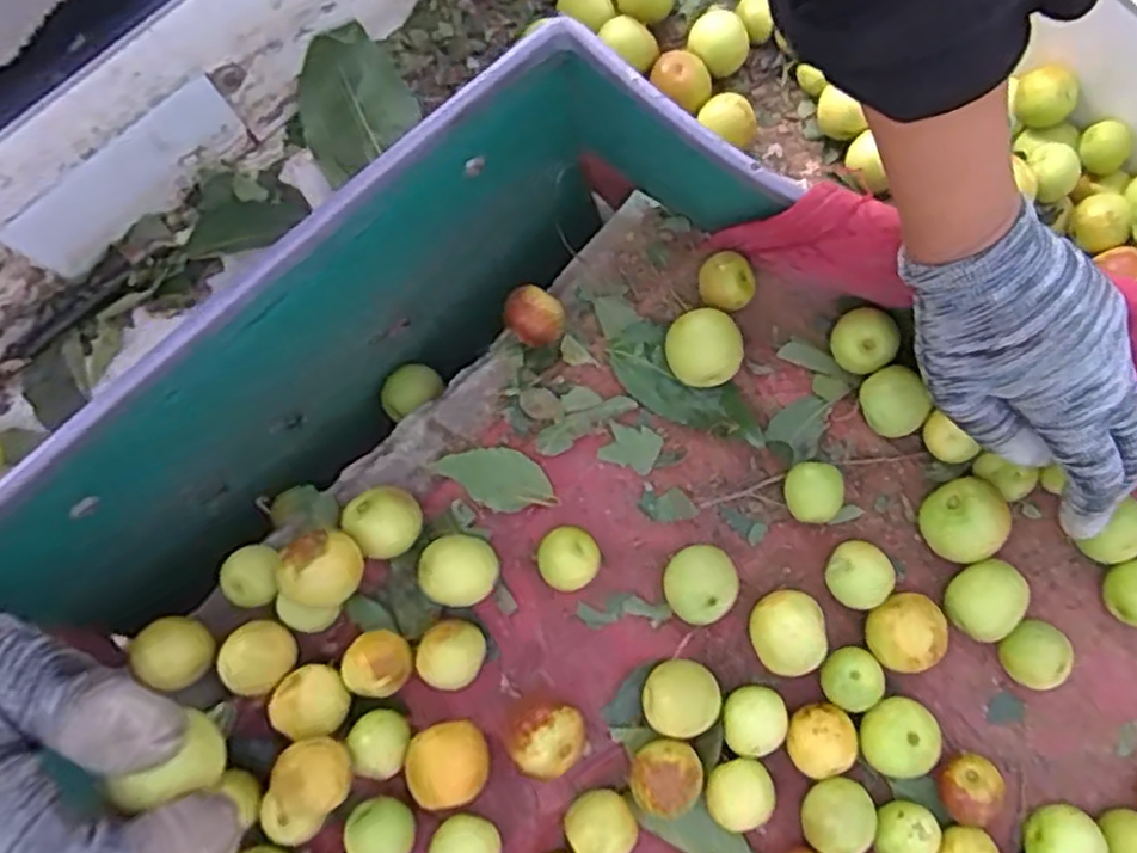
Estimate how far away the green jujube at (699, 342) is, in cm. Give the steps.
Edges: (704, 306), (704, 388)
True size ≈ 4.2 cm
Size in the image = 388 - 306 = 82 px
Focal length ≈ 840 px
Depth = focal length * true size / size in the image = 840 * 4.2 / 82 = 43.0 cm
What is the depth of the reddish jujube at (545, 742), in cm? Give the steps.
Edges: (545, 696), (545, 781)
True size ≈ 3.9 cm
Size in the image = 781 - 696 = 85 px
Depth = focal length * true size / size in the image = 840 * 3.9 / 85 = 38.5 cm
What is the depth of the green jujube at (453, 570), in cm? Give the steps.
Edges: (416, 570), (500, 570)
True size ≈ 4.0 cm
Size in the image = 500 - 416 = 84 px
Depth = focal length * true size / size in the image = 840 * 4.0 / 84 = 40.0 cm
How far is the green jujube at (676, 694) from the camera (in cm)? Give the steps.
Edges: (640, 699), (722, 699)
True size ≈ 3.8 cm
Size in the image = 722 - 640 = 82 px
Depth = focal length * true size / size in the image = 840 * 3.8 / 82 = 38.9 cm
